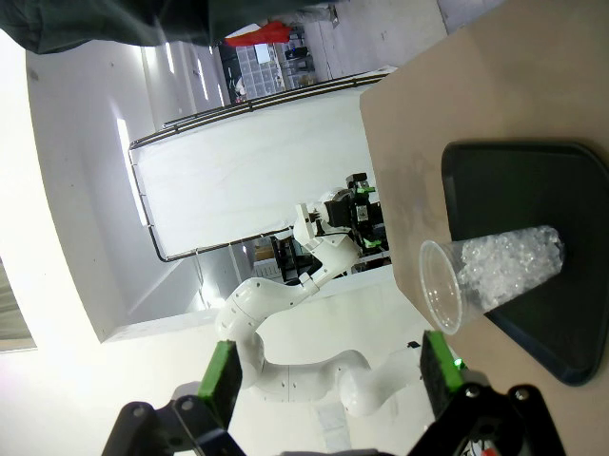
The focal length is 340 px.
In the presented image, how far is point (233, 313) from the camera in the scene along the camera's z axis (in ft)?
2.670

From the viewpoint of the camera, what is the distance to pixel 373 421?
2183 millimetres

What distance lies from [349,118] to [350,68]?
6.286 feet

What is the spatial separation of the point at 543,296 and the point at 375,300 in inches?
63.56

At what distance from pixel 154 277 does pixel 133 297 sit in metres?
0.478

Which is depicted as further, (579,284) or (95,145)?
(95,145)

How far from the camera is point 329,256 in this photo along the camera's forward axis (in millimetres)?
796

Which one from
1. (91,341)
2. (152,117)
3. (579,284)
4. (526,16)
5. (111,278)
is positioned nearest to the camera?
(526,16)

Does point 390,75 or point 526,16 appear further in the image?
point 390,75

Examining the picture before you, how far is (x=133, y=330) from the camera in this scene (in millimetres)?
2064

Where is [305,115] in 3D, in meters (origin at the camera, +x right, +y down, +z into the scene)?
(0.010, -0.848, 2.238)

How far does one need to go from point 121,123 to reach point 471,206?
3398 mm

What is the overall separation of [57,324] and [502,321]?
8.220 ft

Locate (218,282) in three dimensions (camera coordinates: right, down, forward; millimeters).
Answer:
(-1311, 674, 5040)

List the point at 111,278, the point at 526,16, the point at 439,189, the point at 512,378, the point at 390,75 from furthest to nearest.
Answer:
1. the point at 111,278
2. the point at 390,75
3. the point at 439,189
4. the point at 512,378
5. the point at 526,16

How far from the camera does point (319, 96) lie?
221.9 centimetres

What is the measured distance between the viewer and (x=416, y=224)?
730mm

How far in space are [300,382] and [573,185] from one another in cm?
78.5

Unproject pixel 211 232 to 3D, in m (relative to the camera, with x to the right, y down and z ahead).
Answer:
(-0.676, -0.045, 2.418)

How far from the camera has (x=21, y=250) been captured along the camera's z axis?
68.95 inches

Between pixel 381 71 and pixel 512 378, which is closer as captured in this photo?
pixel 512 378

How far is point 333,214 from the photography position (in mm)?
690

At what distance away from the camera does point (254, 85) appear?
644.5 cm
